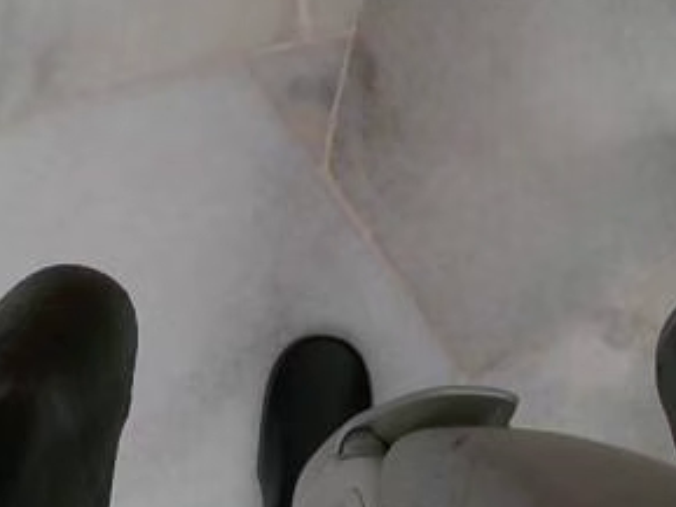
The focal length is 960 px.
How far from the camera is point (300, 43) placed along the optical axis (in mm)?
631

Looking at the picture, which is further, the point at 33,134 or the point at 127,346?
the point at 33,134

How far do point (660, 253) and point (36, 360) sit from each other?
0.616 m

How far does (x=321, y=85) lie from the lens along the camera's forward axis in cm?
63.2

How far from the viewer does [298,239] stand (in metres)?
0.627

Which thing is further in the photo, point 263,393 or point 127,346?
point 263,393

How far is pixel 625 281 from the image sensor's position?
643 millimetres

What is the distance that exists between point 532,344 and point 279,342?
16.9cm

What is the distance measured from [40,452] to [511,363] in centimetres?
58.4

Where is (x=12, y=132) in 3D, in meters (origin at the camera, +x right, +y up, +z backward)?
(-0.210, 0.078, -0.617)

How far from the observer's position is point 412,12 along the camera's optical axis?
638 mm

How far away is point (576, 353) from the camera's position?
0.638 meters

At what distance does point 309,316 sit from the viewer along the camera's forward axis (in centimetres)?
62.6

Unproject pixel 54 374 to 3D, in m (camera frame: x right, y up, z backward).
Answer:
(-0.024, -0.010, -0.080)

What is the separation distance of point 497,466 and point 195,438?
0.454 metres

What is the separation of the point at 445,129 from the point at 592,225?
0.119 m

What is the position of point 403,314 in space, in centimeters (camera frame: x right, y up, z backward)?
(4.3, -4.1, -63.0)

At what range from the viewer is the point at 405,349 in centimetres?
63.0

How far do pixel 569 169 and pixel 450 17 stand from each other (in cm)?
12.9

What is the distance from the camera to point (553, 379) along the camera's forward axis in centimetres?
63.6
